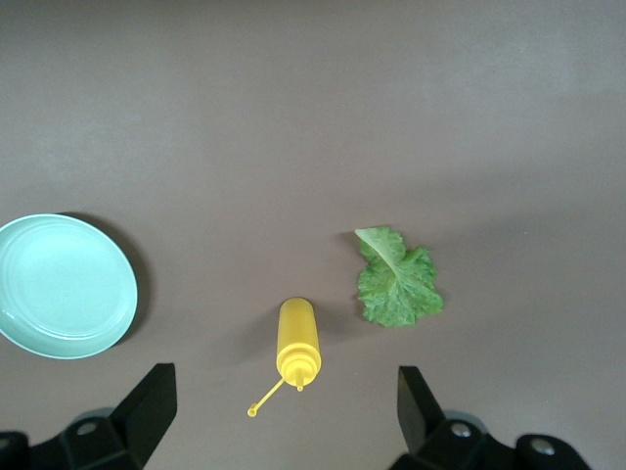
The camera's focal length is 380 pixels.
Operator: Would the green lettuce leaf have a smaller row number than the yellow squeeze bottle at 298,357 in an image array where row 0 is the top? Answer in JSON.
Robot: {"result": "yes"}
Operator: Which side of the gripper, left or right, faces toward the green lettuce leaf in the camera image? Answer in JSON.
Robot: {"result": "right"}
Operator: Sweeping a sheet leftward across the whole view, which ends up covered last: the green lettuce leaf or the yellow squeeze bottle at 298,357? Answer in JSON.
Robot: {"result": "the yellow squeeze bottle"}
